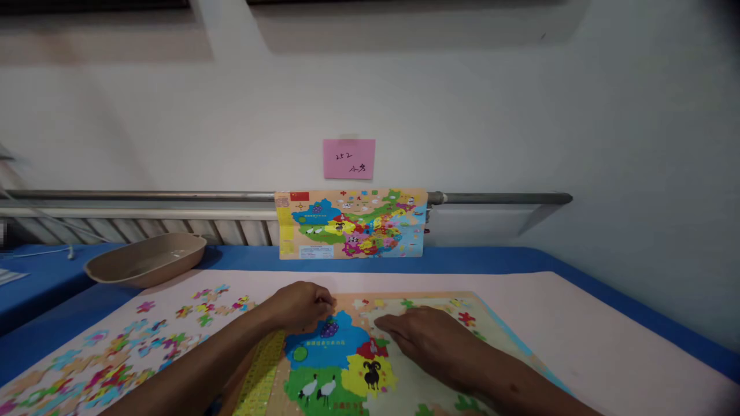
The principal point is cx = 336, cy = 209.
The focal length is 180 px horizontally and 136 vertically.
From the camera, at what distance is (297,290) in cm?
30.2

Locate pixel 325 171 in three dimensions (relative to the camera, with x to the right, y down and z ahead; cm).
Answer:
(-3.2, -15.0, 53.7)

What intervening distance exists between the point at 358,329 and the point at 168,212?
26.70 inches

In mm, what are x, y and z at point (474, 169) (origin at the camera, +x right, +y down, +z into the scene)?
(1230, -487, 1629)

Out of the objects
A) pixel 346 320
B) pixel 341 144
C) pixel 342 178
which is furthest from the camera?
pixel 342 178

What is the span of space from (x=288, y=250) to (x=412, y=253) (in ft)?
1.212

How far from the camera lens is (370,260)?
1.781ft

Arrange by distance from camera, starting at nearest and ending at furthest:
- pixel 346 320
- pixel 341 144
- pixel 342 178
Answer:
pixel 346 320, pixel 341 144, pixel 342 178

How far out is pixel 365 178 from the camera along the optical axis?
0.552 meters

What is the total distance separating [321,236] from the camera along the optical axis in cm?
53.4

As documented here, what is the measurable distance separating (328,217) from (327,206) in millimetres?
43

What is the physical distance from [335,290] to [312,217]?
253 millimetres

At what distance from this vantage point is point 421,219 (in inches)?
20.48

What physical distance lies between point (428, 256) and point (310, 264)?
35.4cm

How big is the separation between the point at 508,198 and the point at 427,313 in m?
0.478

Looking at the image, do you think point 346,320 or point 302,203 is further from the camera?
point 302,203

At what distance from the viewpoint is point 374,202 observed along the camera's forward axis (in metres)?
0.511

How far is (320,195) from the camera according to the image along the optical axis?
510mm

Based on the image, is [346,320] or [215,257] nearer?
[346,320]

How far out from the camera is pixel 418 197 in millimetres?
502

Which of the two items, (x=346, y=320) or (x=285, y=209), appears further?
(x=285, y=209)

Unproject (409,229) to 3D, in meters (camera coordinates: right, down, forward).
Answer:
(0.211, 0.075, 0.527)

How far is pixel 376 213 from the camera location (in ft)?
1.707
